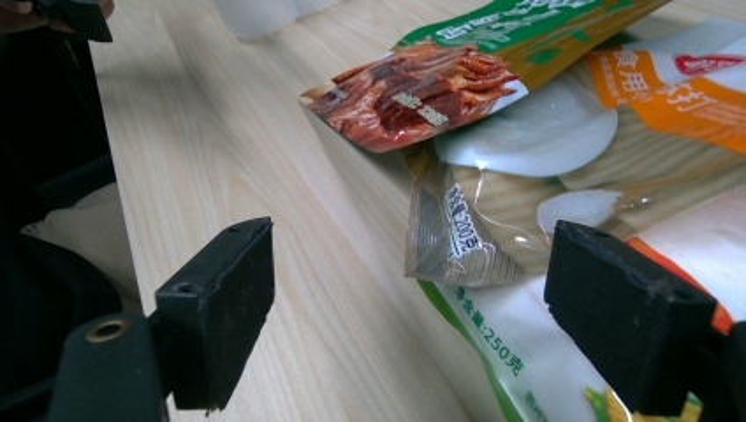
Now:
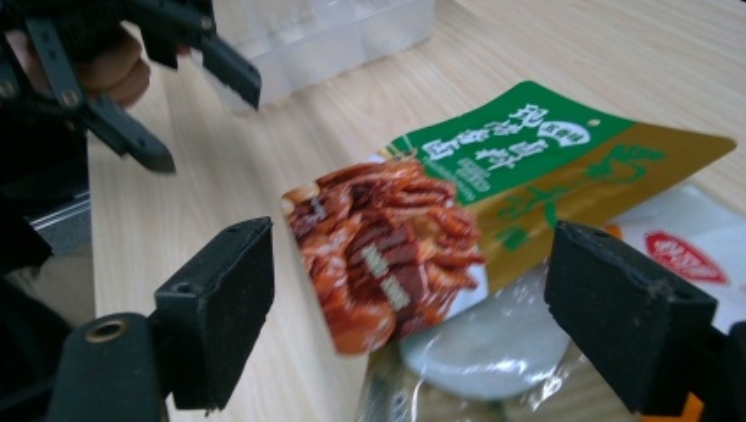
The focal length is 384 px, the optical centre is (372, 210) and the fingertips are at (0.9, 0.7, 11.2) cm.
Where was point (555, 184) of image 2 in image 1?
[578, 22]
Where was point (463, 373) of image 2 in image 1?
[517, 158]
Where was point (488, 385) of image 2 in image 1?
[541, 165]
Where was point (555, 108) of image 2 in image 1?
out of view
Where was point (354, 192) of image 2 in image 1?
[374, 72]
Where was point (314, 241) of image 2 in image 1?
[339, 113]
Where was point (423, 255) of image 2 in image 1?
[455, 86]
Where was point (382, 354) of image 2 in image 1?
[427, 172]
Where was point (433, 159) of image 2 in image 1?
[448, 38]
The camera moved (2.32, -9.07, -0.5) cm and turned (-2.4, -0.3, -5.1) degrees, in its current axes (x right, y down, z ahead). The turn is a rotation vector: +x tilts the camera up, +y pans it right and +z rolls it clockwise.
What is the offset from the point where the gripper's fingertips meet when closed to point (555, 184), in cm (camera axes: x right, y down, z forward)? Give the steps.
Match in image 1: (578, 22)
Lens distortion: small
Corrected for the turn = (578, 22) rotated by (2.4, 0.3, 5.1) degrees = (602, 21)
Shift in y = 21 - 184 = -163 px
Pixels from centre = 21 - 210 = -189 px
Depth = (focal length * move down - pixels from centre * move ahead) / shift = (384 * (-9.07) - (-189) * (-0.5)) / (-163) = (-3482.88 - 94.5) / (-163) = -3577.38 / (-163) = 21.9 cm
Right of the camera = (x - centre x) * depth / focal length = (555 - 372) * 21.9 / 384 = 10.4 cm
Down from the camera = (y - centre y) * depth / focal length = (184 - 210) * 21.9 / 384 = -1.5 cm
Offset = (right, down, depth) - fingertips = (10.4, -1.5, 21.9) - (0.9, 0.7, 11.2) = (9.5, -2.2, 10.7) cm
Between the fingers? no
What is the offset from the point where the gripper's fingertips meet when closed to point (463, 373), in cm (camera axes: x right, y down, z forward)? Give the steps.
Match in image 1: (517, 158)
Lens distortion: small
Corrected for the turn = (517, 158) rotated by (2.4, 0.3, 5.1) degrees = (525, 155)
Shift in y = 155 - 373 = -218 px
Pixels from centre = 155 - 210 = -55 px
Depth = (focal length * move down - pixels from centre * move ahead) / shift = (384 * (-9.07) - (-55) * (-0.5)) / (-218) = (-3482.88 - 27.5) / (-218) = -3510.38 / (-218) = 16.1 cm
Right of the camera = (x - centre x) * depth / focal length = (463 - 372) * 16.1 / 384 = 3.8 cm
Down from the camera = (y - centre y) * depth / focal length = (373 - 210) * 16.1 / 384 = 6.8 cm
Offset = (right, down, depth) - fingertips = (3.8, 6.8, 16.1) - (0.9, 0.7, 11.2) = (2.9, 6.1, 4.9) cm
Between the fingers? no
